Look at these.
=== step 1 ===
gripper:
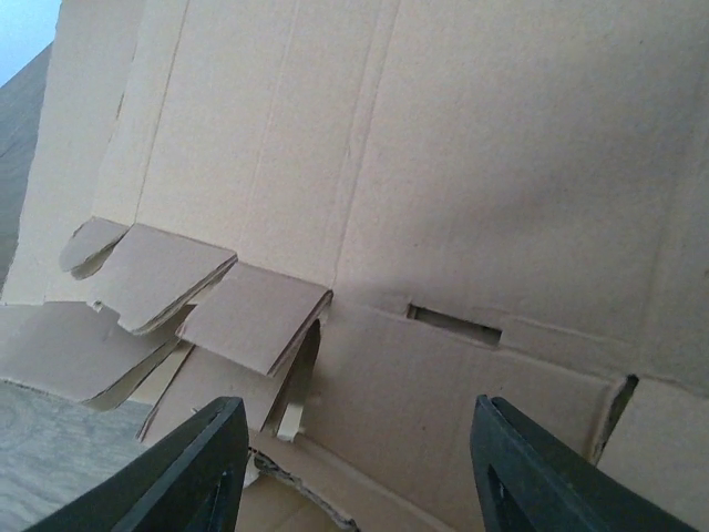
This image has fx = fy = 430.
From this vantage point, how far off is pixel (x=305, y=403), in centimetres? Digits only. 14.7
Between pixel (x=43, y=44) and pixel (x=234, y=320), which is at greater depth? pixel (x=43, y=44)
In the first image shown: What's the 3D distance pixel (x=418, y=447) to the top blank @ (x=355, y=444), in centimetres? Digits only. 2.1
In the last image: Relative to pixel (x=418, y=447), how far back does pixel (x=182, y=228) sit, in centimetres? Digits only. 7.9
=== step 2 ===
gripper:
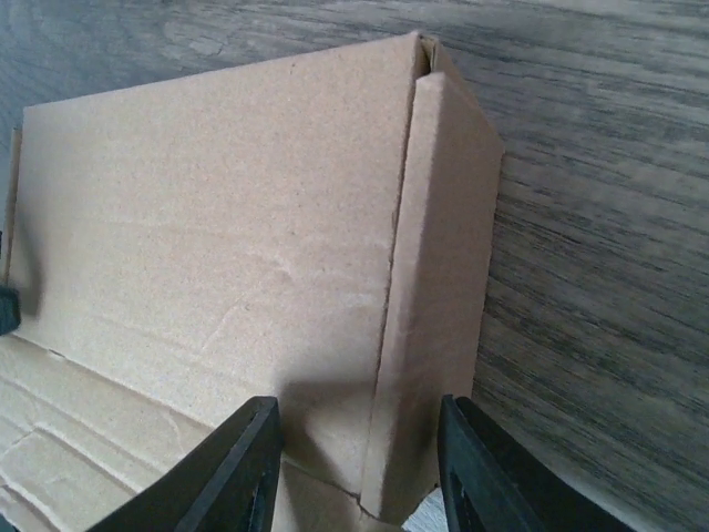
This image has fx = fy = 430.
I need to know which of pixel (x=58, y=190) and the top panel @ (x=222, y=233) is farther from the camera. pixel (x=58, y=190)
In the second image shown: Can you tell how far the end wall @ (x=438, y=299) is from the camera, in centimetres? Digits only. 8.6
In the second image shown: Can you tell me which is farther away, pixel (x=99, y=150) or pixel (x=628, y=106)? pixel (x=99, y=150)
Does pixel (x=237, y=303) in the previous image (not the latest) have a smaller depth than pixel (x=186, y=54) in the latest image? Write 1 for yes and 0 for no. 1
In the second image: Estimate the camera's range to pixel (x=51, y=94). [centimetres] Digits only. 26.8
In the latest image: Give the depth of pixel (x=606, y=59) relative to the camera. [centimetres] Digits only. 10.7
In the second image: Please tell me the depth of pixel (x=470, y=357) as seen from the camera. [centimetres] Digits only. 11.3
